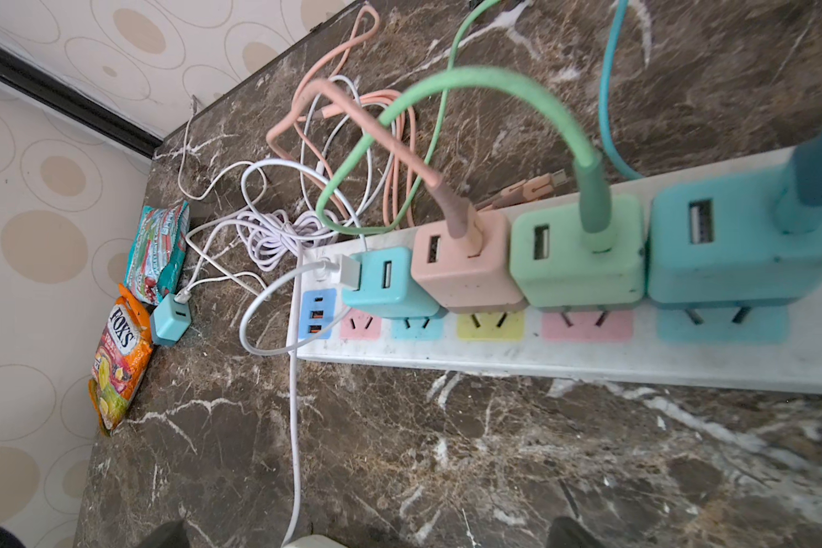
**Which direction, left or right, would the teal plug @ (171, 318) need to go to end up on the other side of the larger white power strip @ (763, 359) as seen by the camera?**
right

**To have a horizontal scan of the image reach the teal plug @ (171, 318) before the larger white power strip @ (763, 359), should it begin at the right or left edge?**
left

